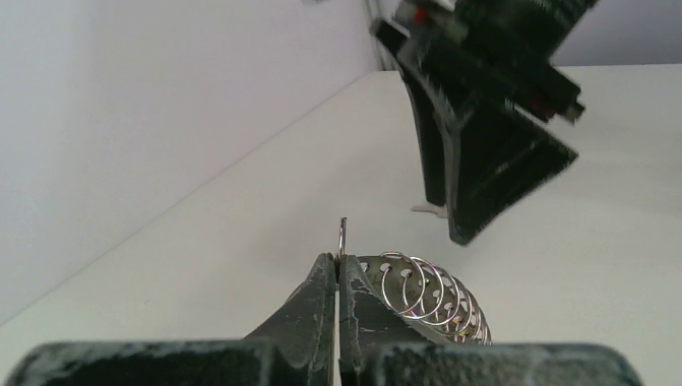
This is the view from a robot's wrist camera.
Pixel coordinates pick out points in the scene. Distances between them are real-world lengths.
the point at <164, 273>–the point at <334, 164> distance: 27 centimetres
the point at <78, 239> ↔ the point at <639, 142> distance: 71 centimetres
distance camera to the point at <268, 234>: 54 centimetres
